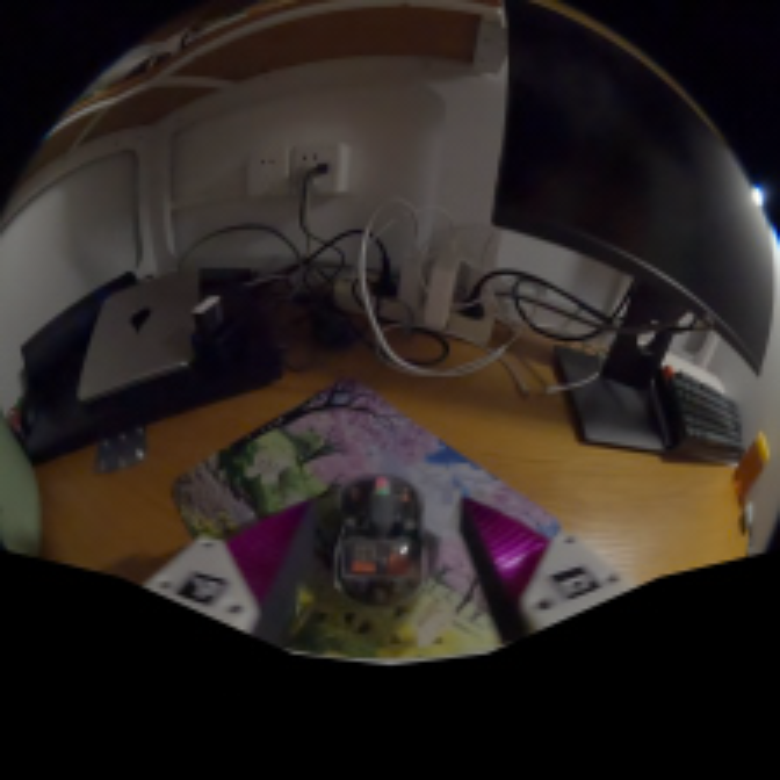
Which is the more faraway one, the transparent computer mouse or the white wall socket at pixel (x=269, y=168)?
The white wall socket
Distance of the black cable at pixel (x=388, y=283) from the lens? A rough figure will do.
16 in
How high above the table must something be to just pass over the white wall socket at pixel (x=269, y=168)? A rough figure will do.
10 in
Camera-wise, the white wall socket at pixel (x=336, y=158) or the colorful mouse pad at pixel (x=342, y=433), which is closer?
The colorful mouse pad
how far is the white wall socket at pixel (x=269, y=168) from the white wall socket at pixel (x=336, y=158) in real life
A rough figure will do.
5 in
